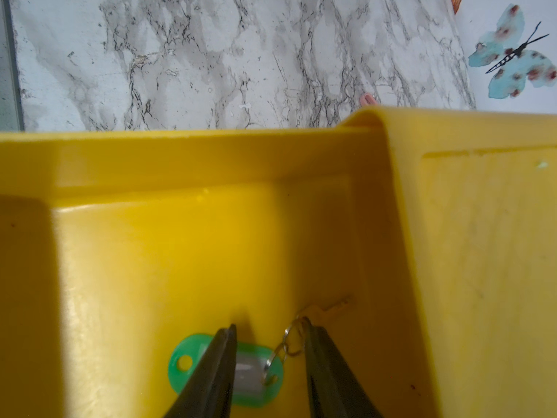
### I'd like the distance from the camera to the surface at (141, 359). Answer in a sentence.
It's 0.096 m away.

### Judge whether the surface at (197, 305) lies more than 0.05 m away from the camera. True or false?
True.

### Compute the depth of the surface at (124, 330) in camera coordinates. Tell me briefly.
0.095 m, roughly.

